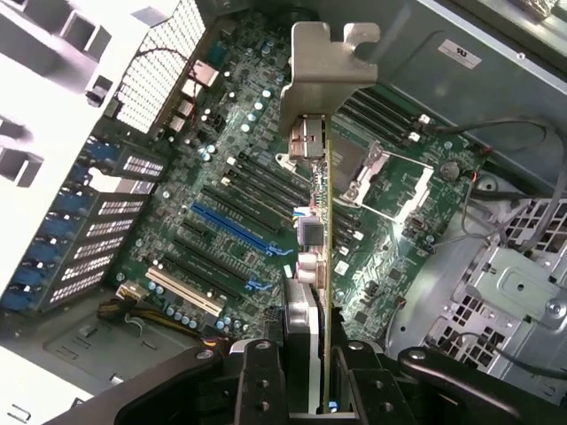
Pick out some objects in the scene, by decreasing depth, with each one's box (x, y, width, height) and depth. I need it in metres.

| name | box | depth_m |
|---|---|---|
| black cable | [470, 189, 77, 12] | 0.380 |
| black cable | [269, 5, 51, 21] | 0.336 |
| black cable | [97, 297, 105, 42] | 0.302 |
| black cable | [437, 332, 130, 49] | 0.299 |
| black cable | [423, 116, 129, 25] | 0.271 |

